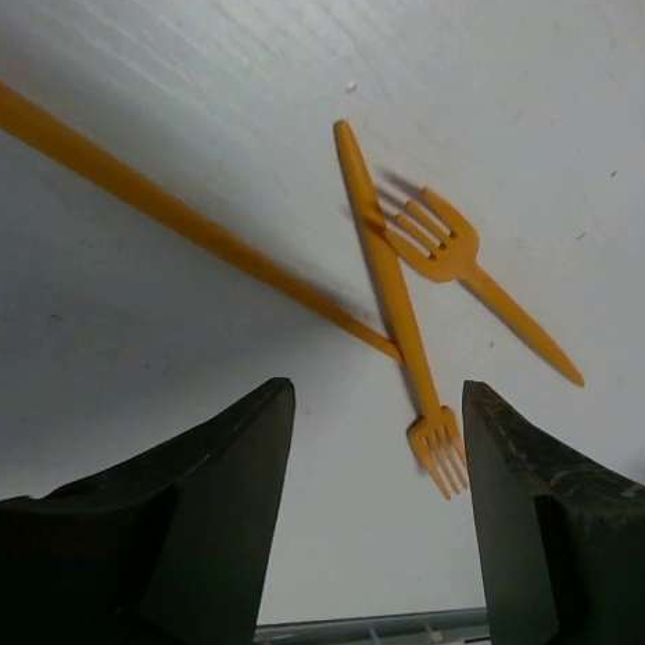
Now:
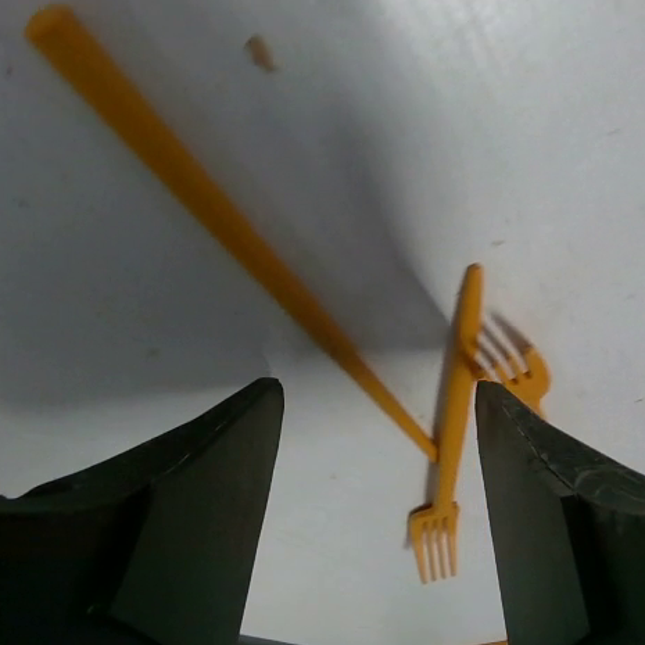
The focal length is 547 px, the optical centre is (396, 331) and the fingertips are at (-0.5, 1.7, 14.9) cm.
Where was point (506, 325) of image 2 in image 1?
[404, 183]
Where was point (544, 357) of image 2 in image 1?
[461, 211]
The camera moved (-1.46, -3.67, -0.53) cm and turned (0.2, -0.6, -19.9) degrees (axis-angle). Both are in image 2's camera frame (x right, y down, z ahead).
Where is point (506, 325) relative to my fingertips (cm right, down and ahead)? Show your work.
In image 1: (404, 183)
Lens distortion: small
Corrected for the turn = (404, 183) rotated by (-0.2, 0.6, 19.9) degrees = (459, 197)
Shift in y = 197 − 325 = -128 px
Pixels from centre = 197 − 331 = -134 px
Depth = (focal length × move down − pixels from centre × move ahead) / shift = (547 × (-3.67) − (-134) × (-0.53)) / (-128) = (-2007.49 − 71.02) / (-128) = -2078.51 / (-128) = 16.2 cm
Right of the camera = (x − centre x) × depth / focal length = (506 − 396) × 16.2 / 547 = 3.3 cm
Down from the camera = (y − centre y) × depth / focal length = (325 − 331) × 16.2 / 547 = -0.2 cm
From the fingertips = (right, down, depth) − fingertips = (3.3, -0.2, 16.2) − (-0.5, 1.7, 14.9) = (3.8, -1.9, 1.3) cm
Between the fingers? no
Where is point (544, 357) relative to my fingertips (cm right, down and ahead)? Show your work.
In image 1: (461, 211)
Lens distortion: small
Corrected for the turn = (461, 211) rotated by (-0.2, 0.6, 19.9) degrees = (503, 243)
Shift in y = 243 − 357 = -114 px
Pixels from centre = 243 − 331 = -88 px
Depth = (focal length × move down − pixels from centre × move ahead) / shift = (547 × (-3.67) − (-88) × (-0.53)) / (-114) = (-2007.49 − 46.64) / (-114) = -2054.13 / (-114) = 18.0 cm
Right of the camera = (x − centre x) × depth / focal length = (544 − 396) × 18.0 / 547 = 4.9 cm
Down from the camera = (y − centre y) × depth / focal length = (357 − 331) × 18.0 / 547 = 0.9 cm
From the fingertips = (right, down, depth) − fingertips = (4.9, 0.9, 18.0) − (-0.5, 1.7, 14.9) = (5.4, -0.8, 3.1) cm
Between the fingers? no
